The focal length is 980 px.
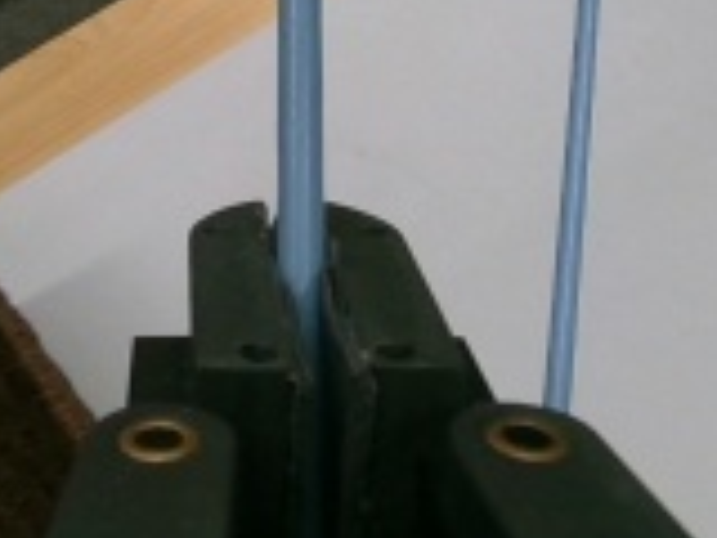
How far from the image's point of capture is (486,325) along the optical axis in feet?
1.30

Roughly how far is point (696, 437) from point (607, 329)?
49mm

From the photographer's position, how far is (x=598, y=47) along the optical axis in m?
0.47

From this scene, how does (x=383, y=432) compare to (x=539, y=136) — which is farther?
(x=539, y=136)

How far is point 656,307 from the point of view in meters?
0.40

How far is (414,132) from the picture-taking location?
44.8cm

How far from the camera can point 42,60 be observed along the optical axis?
514 millimetres

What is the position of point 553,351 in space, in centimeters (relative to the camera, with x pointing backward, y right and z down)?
(-38.3, 7.1, 3.1)

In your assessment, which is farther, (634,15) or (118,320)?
(634,15)

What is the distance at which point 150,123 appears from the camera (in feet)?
1.52

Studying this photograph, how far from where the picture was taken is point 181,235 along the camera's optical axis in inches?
16.87

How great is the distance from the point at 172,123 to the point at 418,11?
13.4cm

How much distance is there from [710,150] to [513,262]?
9.8cm

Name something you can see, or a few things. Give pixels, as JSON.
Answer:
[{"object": "blue wire", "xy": [298, 96]}]

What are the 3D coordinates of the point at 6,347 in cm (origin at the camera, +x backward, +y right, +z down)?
(-39.5, -14.8, 3.4)

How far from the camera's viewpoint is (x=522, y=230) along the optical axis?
0.42 meters

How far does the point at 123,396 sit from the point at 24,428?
0.04 m
